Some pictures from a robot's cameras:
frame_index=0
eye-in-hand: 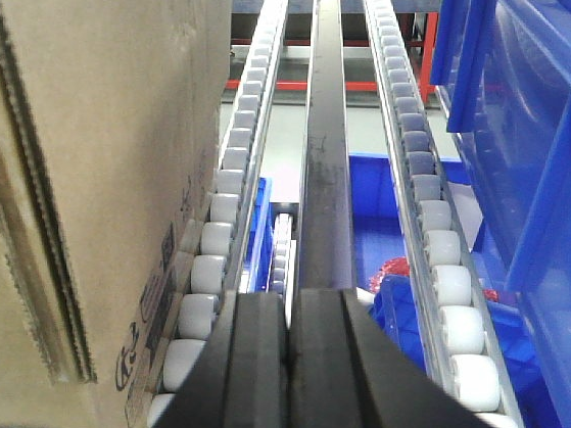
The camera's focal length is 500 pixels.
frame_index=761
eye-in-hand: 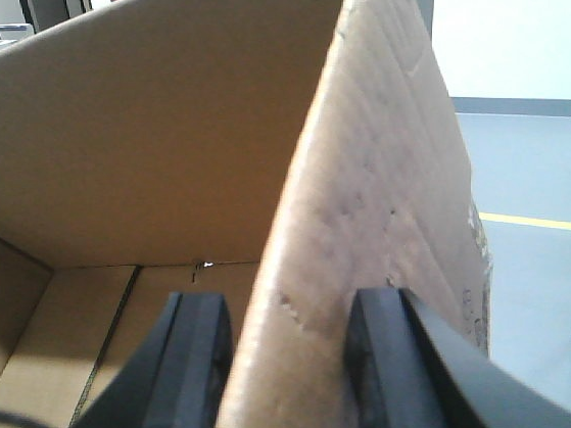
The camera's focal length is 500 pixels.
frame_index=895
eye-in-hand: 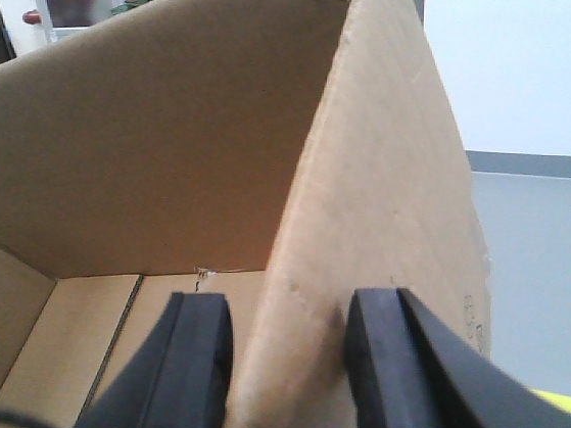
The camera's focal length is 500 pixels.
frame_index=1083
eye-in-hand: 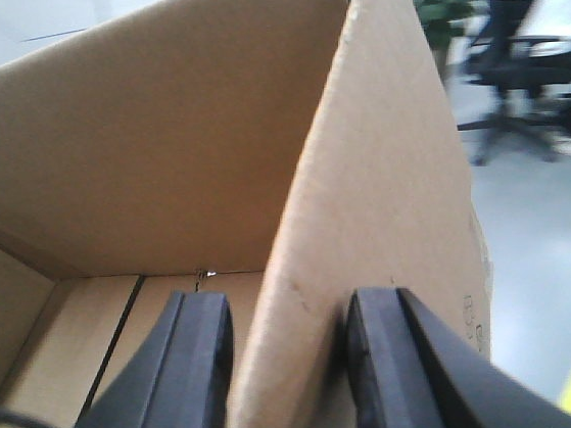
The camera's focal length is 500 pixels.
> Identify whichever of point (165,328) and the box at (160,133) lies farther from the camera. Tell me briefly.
Looks like the box at (160,133).
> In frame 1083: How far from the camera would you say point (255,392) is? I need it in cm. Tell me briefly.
I'd say 8.6cm.
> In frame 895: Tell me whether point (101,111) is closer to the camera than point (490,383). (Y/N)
N
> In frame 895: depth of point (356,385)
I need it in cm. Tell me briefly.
Close to 9.3cm.
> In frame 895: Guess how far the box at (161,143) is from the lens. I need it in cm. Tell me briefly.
The camera is 28.6cm from the box at (161,143).
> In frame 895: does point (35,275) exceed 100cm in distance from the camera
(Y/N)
N
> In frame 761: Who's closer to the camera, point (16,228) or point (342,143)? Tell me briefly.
It looks like point (342,143) is nearer.
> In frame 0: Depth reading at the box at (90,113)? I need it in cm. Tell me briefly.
Maybe 13.7cm.
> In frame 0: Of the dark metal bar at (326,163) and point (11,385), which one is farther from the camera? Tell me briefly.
The dark metal bar at (326,163), I'd say.
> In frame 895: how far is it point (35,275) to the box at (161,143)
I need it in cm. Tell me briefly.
23.9cm or so.
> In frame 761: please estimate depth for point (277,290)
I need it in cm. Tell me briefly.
Estimated at 9.1cm.
